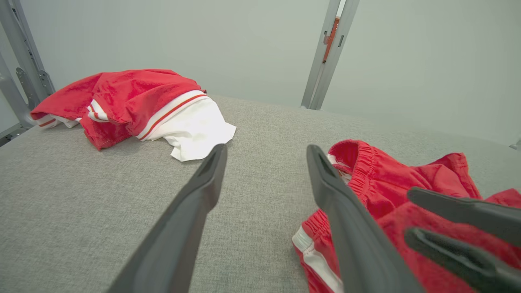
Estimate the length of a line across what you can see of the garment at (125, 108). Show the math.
Real size: about 25.6 cm
Edges: (46, 98), (225, 122)
Size in pixels = sqrt((225 - 46)^2 + (122 - 98)^2) = 181 px
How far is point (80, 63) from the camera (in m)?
0.70
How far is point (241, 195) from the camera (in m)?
0.21
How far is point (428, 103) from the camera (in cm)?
73.1
